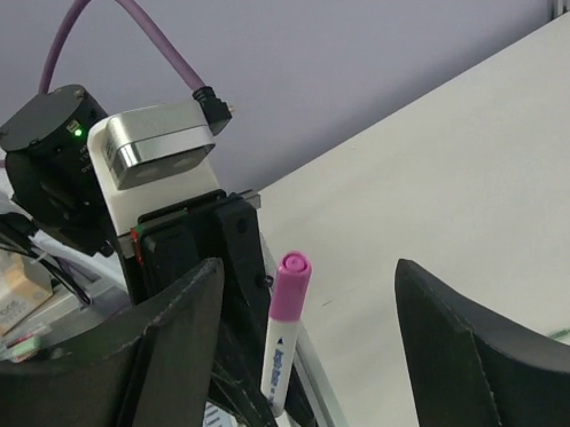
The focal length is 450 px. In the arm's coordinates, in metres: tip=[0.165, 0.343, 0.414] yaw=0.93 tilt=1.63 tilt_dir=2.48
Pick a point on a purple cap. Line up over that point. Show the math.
Purple cap: pixel (295, 268)
Going straight down, the gripper lands: below the picture
Error right in the picture ≈ -0.008 m
Error up in the picture ≈ 0.008 m
Picture right, in the arm's axes = (cos(yaw), sin(yaw)) = (cos(0.93), sin(0.93)) = (0.598, 0.802)
Picture up, in the arm's axes = (-sin(yaw), cos(yaw)) = (-0.802, 0.598)
Move = error right × picture right + error up × picture up = -0.008 × (0.598, 0.802) + 0.008 × (-0.802, 0.598) = (-0.011, -0.002) m
Goal = tip + move = (0.165, 0.343) + (-0.011, -0.002) = (0.154, 0.341) m
Length of the move = √((-0.011)² + (-0.002)²) = 0.011 m
Lined up to begin with (within 0.02 m)? 0.011 < 0.02, so yes
